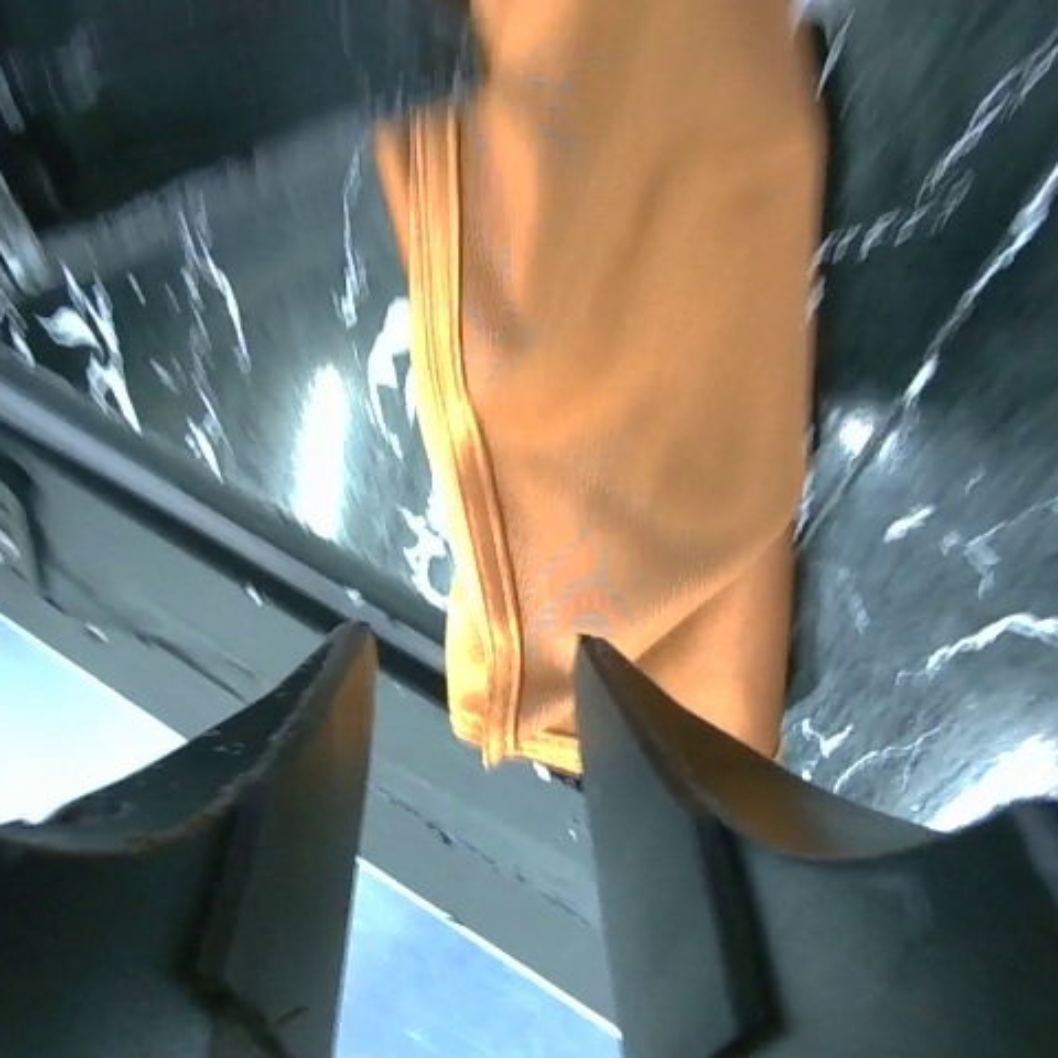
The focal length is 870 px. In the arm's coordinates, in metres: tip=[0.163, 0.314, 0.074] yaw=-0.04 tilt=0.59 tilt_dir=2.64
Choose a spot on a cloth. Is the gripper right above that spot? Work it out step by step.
Cloth: at (607, 214)
Spot straight below the gripper: (577, 522)
Offset right in the picture: about 0.000 m
Offset up in the picture: about 0.061 m
Picture right, in the arm's axes = (cos(yaw), sin(yaw)) = (cos(-0.04), sin(-0.04)) = (0.999, -0.040)
Picture up, in the arm's axes = (-sin(yaw), cos(yaw)) = (0.040, 0.999)
Move = offset right * picture right + offset up * picture up = 0.000 * (0.999, -0.040) + 0.061 * (0.040, 0.999) = (0.002, 0.061) m
Goal = tip + move = (0.163, 0.314) + (0.002, 0.061) = (0.165, 0.375) m
Distance to move = sqrt(0.002^2 + 0.061^2) = 0.061 m
Lined up (within 0.02 m)? 0.061 >= 0.02, so no
